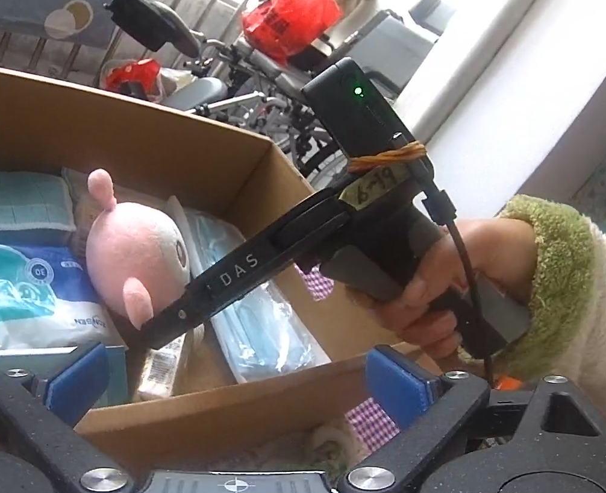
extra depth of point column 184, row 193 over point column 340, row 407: 109 mm
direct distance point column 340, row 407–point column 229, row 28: 1820 mm
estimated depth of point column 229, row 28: 1785 mm
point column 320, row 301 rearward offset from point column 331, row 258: 219 mm
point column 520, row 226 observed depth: 246 mm
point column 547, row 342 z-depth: 243 mm
